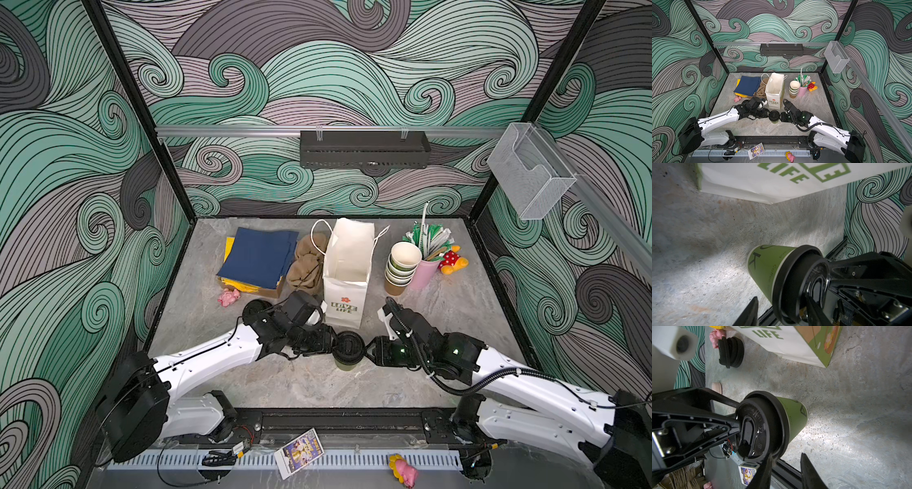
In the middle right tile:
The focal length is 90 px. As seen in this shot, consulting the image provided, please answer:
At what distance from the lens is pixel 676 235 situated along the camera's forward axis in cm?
10.8

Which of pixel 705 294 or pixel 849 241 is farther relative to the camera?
pixel 849 241

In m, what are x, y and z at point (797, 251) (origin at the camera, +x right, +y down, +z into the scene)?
(0.015, 0.007, 0.095)

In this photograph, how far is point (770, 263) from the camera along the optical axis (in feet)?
0.349

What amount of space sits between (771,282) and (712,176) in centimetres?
10.0

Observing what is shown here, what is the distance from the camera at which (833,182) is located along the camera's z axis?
0.297 feet

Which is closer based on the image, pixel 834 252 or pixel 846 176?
pixel 846 176

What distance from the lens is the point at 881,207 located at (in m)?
0.463

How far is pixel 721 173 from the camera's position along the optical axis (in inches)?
2.97

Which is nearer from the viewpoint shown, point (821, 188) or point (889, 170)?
point (889, 170)

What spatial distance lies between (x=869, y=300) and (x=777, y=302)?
139 mm

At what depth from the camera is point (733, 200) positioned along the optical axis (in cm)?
14.5

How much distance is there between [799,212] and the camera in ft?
0.826

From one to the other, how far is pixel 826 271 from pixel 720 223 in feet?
0.517

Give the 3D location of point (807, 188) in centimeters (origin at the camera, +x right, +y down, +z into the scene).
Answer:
(2.9, -5.8, 10.7)

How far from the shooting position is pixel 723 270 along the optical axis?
0.480 ft

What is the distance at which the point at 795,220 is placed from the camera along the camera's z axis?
0.248 metres

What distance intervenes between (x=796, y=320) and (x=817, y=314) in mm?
26

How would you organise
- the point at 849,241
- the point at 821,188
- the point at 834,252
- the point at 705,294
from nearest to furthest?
the point at 821,188
the point at 705,294
the point at 834,252
the point at 849,241

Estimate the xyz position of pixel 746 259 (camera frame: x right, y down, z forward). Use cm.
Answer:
(-6.5, 2.6, 17.0)

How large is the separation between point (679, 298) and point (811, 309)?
0.532 feet

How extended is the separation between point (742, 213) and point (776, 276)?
0.117m

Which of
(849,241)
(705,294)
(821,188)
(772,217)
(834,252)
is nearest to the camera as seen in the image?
(821,188)
